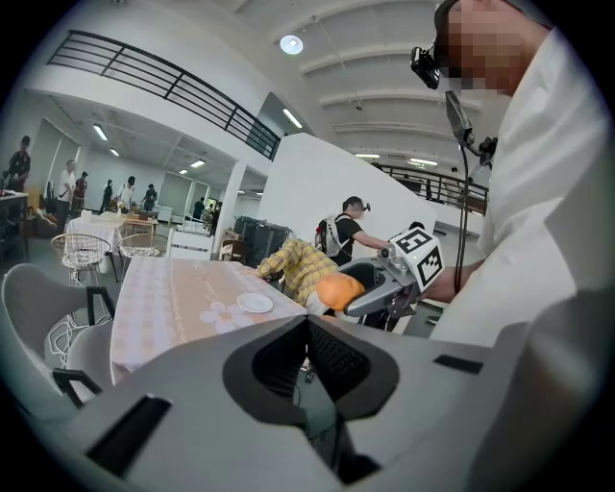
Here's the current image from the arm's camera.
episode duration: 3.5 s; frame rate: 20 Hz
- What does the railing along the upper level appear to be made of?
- The railing appears to be made of metal.
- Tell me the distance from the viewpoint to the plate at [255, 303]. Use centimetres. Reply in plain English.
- I'd estimate 58.0 cm.
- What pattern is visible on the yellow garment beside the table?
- The yellow garment has a plaid pattern.
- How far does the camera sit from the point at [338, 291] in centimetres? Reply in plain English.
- Depth: 20.4 cm.
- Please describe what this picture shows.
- A wide-angle view from a gripper shows a large white indoor space in which a person operates a hand-held gripper with an orange object at its tip beside a cloth-covered table, while other people stand in the background.
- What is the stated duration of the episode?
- The stated duration of the episode is 3.5 s.
